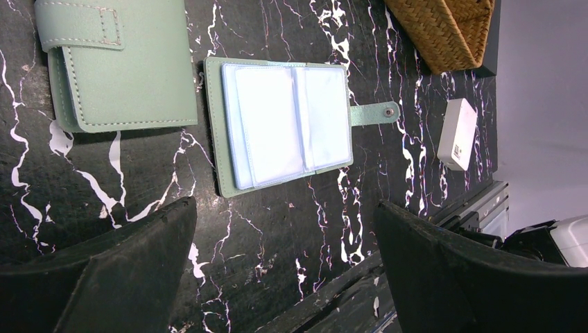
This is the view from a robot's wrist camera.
- How far is the spot at <557, 195> from the white box seen at <457, 134>?
- About 359 mm.
- how far away is the spot at <25, 27> from the card holder seen at <284, 125>
- About 172 mm.
- the white box seen at <457, 134> or the card holder seen at <284, 125> nearer to camera
- The card holder.
- Quick one: depth of the spot at <557, 195>?
- About 621 mm.
- Measure how far the spot at <99, 148> and the spot at <241, 84> are from each other.
- About 106 mm.
- What's the depth to the spot at <456, 21>?
- About 446 mm.
